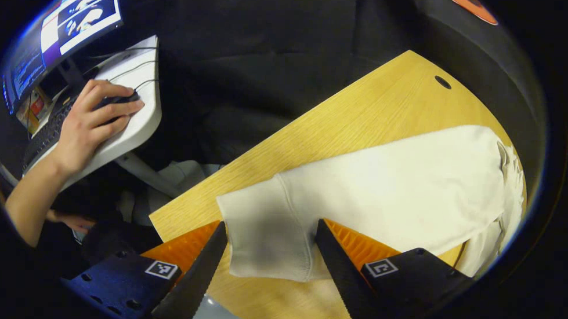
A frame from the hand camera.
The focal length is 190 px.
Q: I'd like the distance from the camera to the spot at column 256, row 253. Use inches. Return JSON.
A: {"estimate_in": 5.2}
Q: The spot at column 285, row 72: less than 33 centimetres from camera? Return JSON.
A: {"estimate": false}
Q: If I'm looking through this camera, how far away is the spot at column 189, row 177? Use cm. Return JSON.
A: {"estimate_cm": 88.1}
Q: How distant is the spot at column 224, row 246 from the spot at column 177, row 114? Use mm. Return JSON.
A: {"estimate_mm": 786}
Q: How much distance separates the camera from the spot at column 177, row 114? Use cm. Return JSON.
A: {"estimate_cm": 71.0}
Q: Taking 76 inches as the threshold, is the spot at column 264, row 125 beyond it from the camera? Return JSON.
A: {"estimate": false}
